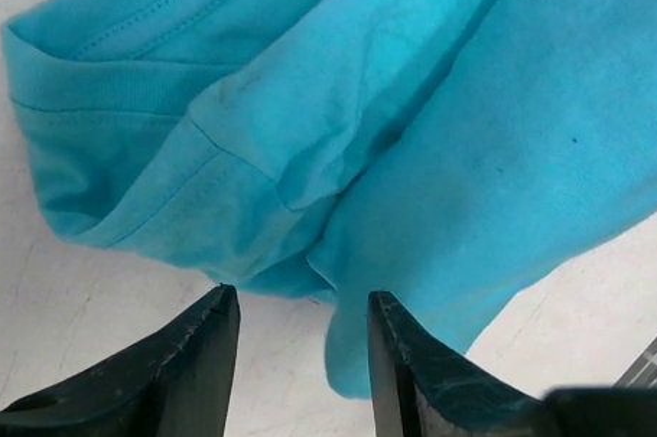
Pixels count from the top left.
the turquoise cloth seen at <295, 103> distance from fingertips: 54 mm
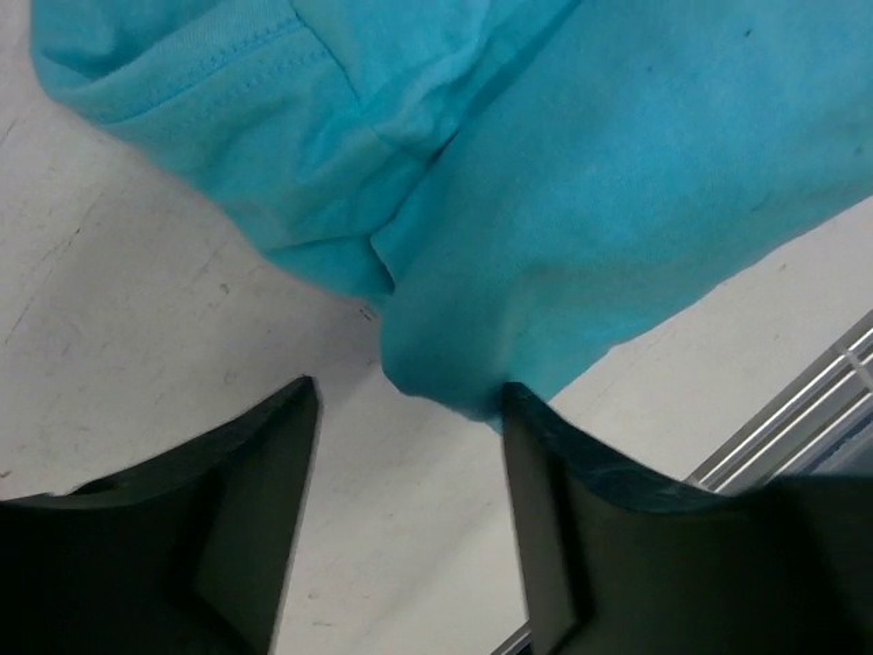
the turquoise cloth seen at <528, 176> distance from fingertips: 68 mm
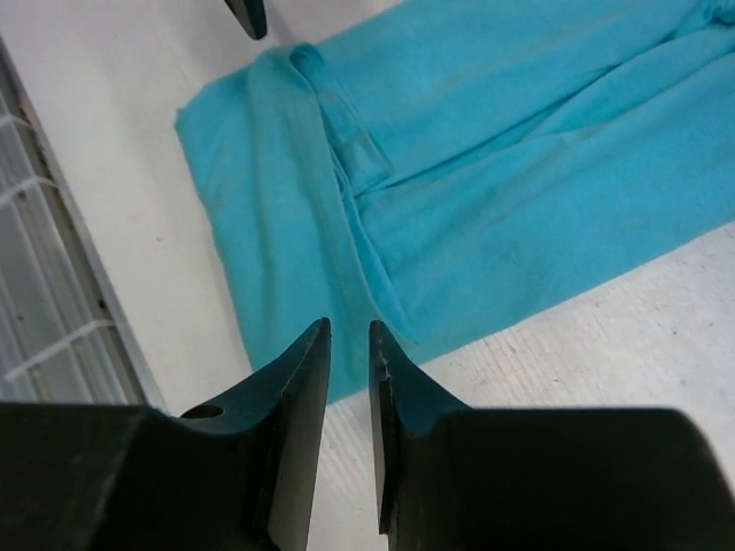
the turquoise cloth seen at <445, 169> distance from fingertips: 124 mm
